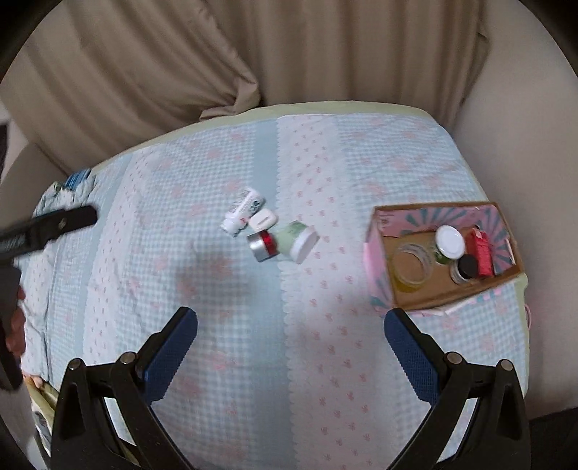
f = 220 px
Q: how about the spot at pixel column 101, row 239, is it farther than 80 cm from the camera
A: No.
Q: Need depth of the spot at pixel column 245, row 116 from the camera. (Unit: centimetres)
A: About 66.5 cm.
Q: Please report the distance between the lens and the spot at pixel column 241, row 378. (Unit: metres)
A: About 0.339 m.
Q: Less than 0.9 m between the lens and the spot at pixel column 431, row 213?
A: Yes.
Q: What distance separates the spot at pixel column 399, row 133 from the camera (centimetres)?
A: About 54.1 cm.
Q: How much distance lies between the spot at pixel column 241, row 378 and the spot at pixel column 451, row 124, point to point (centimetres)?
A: About 110.0 cm.
